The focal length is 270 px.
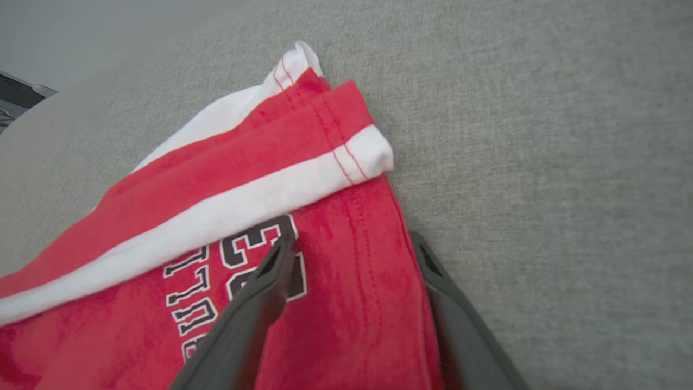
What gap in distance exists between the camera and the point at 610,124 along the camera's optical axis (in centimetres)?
10.0

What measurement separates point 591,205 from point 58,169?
36.9 cm

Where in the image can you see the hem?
(401, 216)

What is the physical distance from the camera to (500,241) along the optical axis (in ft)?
0.325

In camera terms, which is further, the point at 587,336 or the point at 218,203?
the point at 218,203

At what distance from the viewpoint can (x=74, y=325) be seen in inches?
5.66

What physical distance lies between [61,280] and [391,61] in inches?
8.30

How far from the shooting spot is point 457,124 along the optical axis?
119mm

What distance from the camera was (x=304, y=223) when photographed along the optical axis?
0.378ft

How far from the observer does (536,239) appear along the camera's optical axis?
0.096m

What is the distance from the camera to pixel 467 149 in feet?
0.375

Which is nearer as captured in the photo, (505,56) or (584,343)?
(584,343)

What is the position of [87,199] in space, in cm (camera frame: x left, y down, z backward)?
(19.1, 0.3, -19.3)

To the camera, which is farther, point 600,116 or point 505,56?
point 505,56

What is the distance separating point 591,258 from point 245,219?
129mm

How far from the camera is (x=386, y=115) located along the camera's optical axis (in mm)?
133

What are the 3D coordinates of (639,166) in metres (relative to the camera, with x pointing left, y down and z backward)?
(-0.105, -0.010, -0.093)

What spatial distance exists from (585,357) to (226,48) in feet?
0.836
